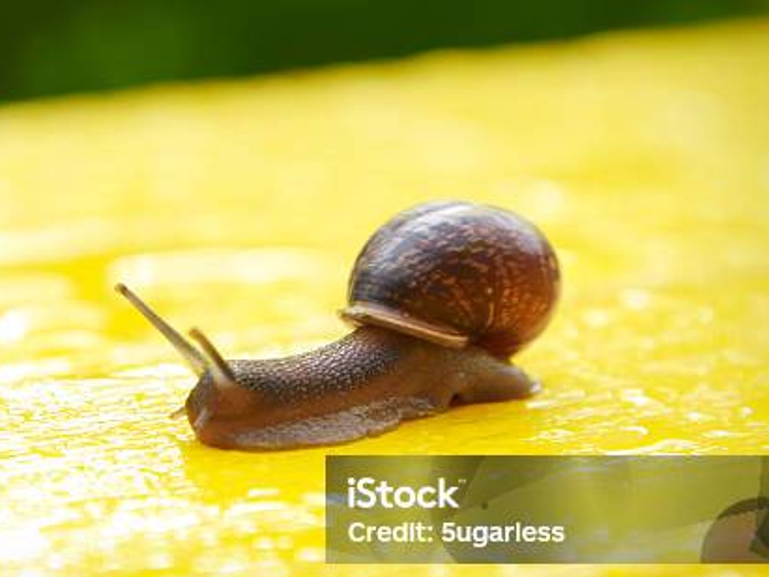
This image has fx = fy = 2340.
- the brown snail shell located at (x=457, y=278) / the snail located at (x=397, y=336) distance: 0.008m
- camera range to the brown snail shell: 0.221m
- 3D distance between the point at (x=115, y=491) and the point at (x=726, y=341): 0.077m
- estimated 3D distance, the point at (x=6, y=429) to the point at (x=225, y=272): 0.078m
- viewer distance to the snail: 0.224m
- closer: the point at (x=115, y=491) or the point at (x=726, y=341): the point at (x=115, y=491)
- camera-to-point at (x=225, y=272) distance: 0.293m
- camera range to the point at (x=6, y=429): 0.221m
